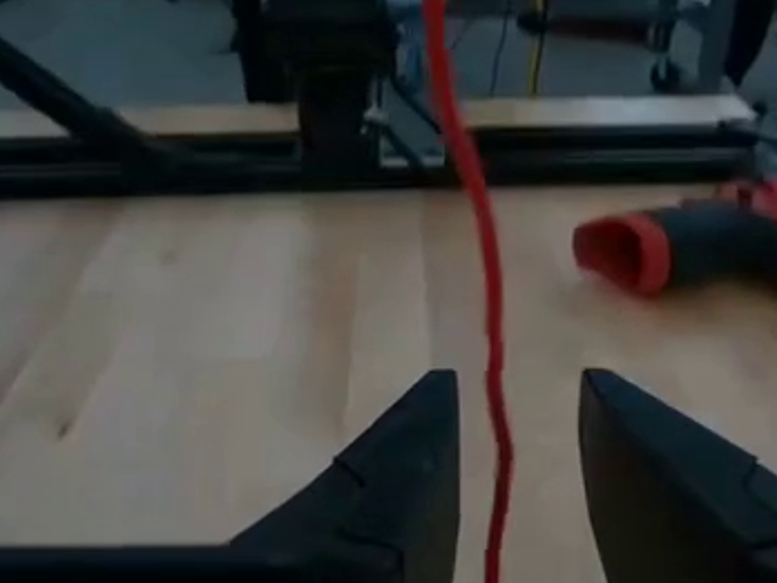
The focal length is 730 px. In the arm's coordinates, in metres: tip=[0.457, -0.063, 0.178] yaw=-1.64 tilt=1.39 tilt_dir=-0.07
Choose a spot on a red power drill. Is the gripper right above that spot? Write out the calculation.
Red power drill: at (746, 240)
Spot straight below the gripper: below the picture
Error right in the picture ≈ 0.164 m
Error up in the picture ≈ 0.291 m
Picture right, in the arm's axes = (cos(yaw), sin(yaw)) = (cos(-1.64), sin(-1.64)) = (-0.069, -0.998)
Picture up, in the arm's axes = (-sin(yaw), cos(yaw)) = (0.998, -0.069)
Move = error right × picture right + error up × picture up = 0.164 × (-0.069, -0.998) + 0.291 × (0.998, -0.069) = (0.279, -0.184) m
Target = tip + move = (0.457, -0.063) + (0.279, -0.184) = (0.736, -0.247) m
Length of the move = √(0.279² + (-0.184)²) = 0.334 m
Lined up (within 0.02 m)? 0.334 ≥ 0.02, so no
